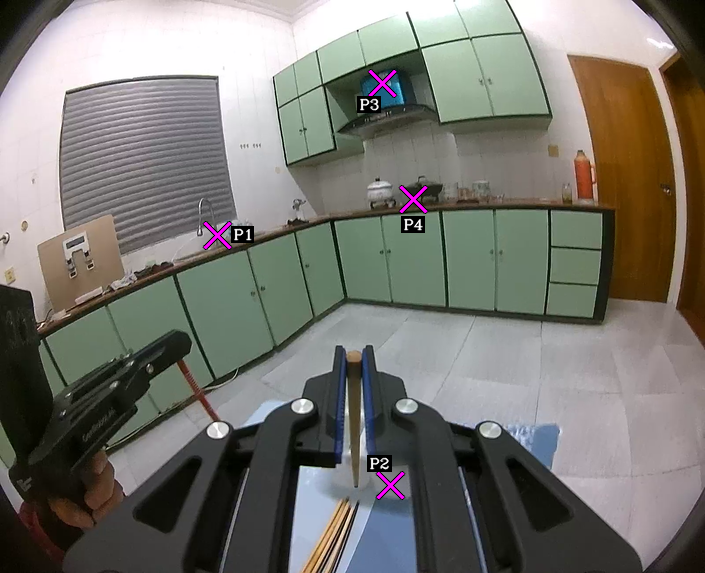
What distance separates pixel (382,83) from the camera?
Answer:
1.74 m
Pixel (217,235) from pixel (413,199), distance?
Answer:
1.56 m
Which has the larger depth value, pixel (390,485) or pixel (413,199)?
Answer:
Pixel (413,199)
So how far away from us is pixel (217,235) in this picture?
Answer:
1.82 m
